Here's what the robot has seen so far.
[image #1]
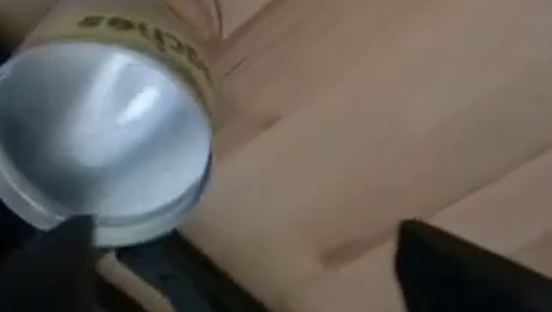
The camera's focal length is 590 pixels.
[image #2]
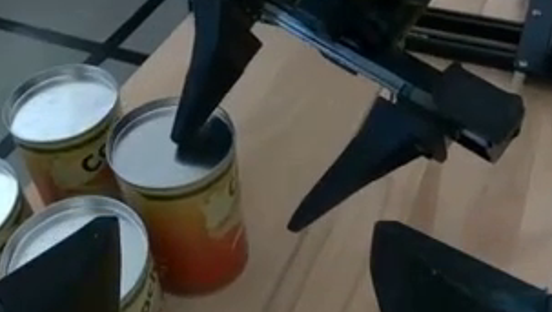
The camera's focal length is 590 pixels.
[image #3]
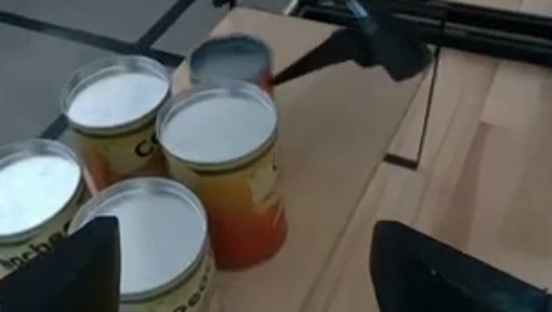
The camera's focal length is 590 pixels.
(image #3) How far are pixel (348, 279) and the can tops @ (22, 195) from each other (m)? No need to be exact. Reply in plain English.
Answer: That's roughly 0.32 metres.
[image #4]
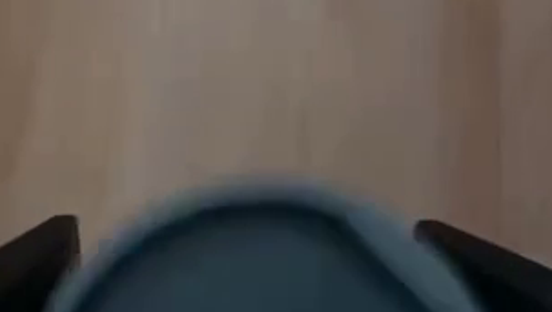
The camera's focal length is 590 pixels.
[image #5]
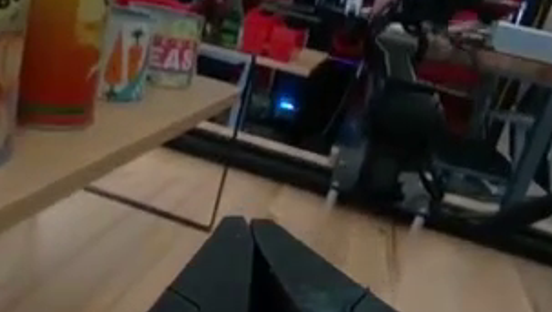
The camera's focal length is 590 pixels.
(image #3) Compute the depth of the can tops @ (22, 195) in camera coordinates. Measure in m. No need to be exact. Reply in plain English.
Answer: 0.30 metres, roughly.
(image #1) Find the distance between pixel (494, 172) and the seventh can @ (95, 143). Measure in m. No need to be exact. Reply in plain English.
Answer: 0.20 metres
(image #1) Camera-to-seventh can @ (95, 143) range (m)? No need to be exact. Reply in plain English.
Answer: 0.16 metres from the camera.
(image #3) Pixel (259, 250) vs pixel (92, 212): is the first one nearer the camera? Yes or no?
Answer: no
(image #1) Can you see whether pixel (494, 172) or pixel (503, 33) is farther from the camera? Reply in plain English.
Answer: Pixel (494, 172), by depth.
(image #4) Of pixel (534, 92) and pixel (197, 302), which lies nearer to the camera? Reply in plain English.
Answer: Pixel (197, 302), it seems.
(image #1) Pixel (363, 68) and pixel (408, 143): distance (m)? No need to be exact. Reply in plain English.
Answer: That's roughly 0.05 metres.
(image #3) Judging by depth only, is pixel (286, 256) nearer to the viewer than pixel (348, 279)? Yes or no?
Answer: yes
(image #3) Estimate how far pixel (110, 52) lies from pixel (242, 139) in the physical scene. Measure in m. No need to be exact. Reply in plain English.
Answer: Just about 2.07 metres.
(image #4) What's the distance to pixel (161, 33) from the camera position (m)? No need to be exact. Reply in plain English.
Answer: Roughly 0.16 metres from the viewpoint.
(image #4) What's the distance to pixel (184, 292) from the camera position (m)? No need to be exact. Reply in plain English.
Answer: The camera is 0.08 metres from pixel (184, 292).
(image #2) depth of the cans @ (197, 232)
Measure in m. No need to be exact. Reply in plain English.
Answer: About 0.31 metres from the camera.
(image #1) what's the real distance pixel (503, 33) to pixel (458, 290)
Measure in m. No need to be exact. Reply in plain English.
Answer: It's about 0.19 metres.
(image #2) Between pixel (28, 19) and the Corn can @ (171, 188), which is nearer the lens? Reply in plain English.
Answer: the Corn can @ (171, 188)
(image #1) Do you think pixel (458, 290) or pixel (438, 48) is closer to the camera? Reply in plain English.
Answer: The nearer one is pixel (458, 290).
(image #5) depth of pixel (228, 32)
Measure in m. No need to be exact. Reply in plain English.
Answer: Looks like 2.57 metres.
